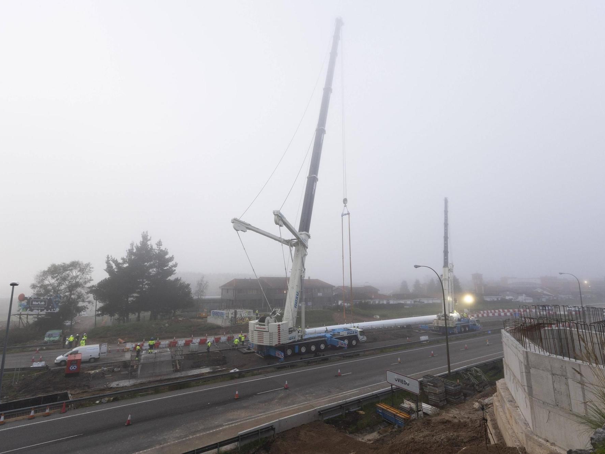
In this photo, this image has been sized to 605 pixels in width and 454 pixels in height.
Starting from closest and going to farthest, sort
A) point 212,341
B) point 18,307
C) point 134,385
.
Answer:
1. point 134,385
2. point 212,341
3. point 18,307

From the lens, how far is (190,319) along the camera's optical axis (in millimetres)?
48405

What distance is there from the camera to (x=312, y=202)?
24.7 meters

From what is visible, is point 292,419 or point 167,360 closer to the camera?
point 292,419

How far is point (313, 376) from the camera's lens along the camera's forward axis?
1995 centimetres

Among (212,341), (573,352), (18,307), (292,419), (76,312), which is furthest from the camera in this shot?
(76,312)

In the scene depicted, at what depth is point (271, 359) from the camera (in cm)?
2395

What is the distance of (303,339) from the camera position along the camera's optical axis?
25.4 metres

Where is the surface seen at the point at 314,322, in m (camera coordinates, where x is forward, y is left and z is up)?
(48.74, -1.94, -15.40)

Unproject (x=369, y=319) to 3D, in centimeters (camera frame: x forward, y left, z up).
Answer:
(5640, -1264, -1740)

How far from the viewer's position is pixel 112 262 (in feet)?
152

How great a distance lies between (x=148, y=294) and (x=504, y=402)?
47.3 metres

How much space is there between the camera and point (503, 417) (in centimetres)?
1069

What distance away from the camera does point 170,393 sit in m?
17.3

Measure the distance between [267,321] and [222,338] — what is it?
10794mm

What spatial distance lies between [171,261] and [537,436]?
50.1 meters

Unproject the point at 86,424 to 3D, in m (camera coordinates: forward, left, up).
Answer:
(13.46, 9.42, -8.64)

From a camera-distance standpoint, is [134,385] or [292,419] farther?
[134,385]

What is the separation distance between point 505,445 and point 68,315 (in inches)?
2026

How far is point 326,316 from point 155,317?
90.6 ft

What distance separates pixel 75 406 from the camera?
50.7ft

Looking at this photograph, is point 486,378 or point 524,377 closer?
point 524,377

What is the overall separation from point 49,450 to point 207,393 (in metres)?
7.00
